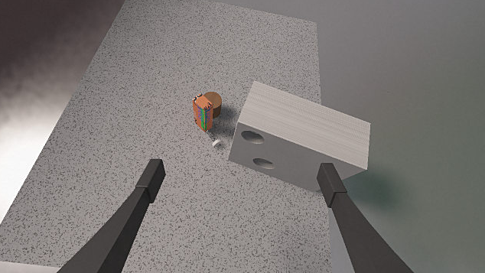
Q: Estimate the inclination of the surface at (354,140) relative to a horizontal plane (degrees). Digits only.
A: 0
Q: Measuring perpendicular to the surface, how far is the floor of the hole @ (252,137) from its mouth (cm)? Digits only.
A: 1.1
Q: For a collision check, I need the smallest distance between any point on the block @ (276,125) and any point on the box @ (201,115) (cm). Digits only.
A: 3.7
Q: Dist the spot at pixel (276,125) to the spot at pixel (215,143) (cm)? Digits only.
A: 11.3
